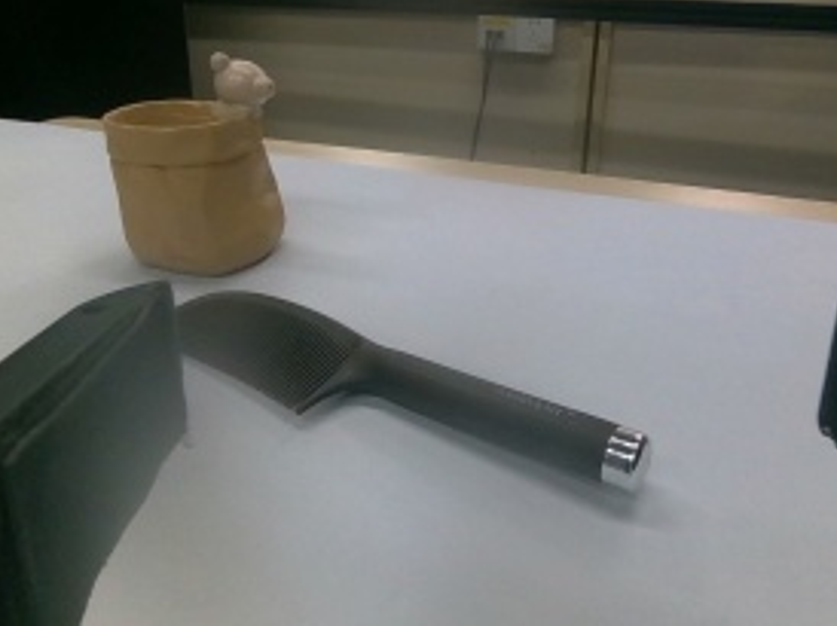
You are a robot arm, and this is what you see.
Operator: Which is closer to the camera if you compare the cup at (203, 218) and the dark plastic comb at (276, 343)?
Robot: The dark plastic comb.
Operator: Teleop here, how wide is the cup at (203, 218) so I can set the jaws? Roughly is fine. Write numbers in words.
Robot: Three inches.
